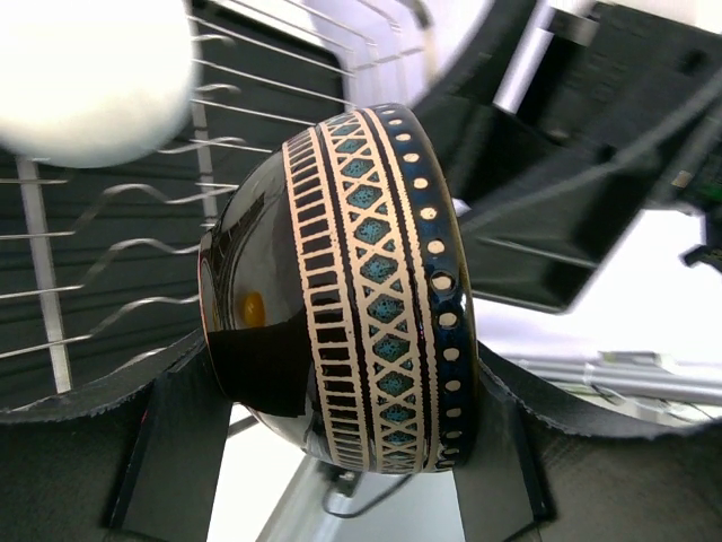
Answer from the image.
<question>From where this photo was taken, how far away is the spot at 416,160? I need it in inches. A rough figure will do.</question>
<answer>Estimated at 4 inches.</answer>
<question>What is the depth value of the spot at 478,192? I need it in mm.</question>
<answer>The spot at 478,192 sits about 221 millimeters away.</answer>
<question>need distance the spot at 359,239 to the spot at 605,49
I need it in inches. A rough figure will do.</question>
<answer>The distance is about 5 inches.</answer>
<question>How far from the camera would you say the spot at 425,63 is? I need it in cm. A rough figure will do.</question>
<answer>Roughly 43 centimeters.</answer>
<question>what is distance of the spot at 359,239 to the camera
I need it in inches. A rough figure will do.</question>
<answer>Approximately 4 inches.</answer>
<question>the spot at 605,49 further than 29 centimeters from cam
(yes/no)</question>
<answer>No</answer>
